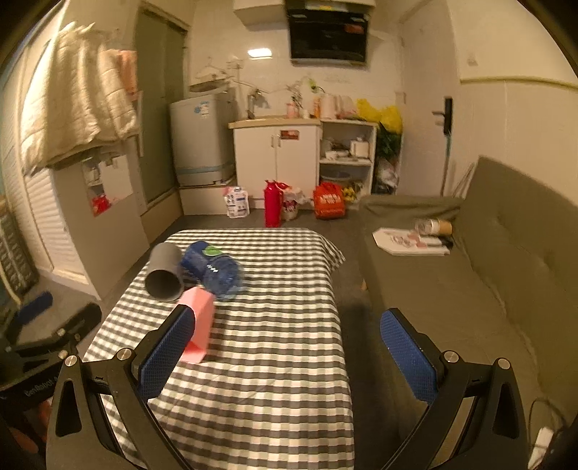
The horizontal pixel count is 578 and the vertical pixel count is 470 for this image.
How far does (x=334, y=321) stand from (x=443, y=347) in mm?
391

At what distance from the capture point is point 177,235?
1.788 feet

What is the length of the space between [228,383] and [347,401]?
14.4 cm

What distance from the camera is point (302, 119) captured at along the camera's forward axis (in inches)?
62.94

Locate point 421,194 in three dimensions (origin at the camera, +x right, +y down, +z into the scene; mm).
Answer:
(1036, -379, 1502)

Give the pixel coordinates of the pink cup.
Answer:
(200, 325)

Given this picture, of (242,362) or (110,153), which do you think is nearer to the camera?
(242,362)

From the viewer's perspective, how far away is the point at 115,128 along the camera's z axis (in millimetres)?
758

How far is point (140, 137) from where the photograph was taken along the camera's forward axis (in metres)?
1.243

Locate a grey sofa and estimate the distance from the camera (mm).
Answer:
(470, 274), 663 mm

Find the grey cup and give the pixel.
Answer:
(164, 273)

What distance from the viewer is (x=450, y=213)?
0.891m

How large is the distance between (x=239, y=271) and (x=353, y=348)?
0.661 metres

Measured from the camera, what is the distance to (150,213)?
1.498m

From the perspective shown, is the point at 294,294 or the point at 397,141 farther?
the point at 397,141

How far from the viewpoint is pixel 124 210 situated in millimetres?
1178

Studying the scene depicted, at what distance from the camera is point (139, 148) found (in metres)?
1.272

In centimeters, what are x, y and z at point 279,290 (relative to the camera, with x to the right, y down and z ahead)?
(-1.7, 8.0, 37.3)

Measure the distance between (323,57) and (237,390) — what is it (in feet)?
7.589

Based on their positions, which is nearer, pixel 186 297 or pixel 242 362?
pixel 242 362
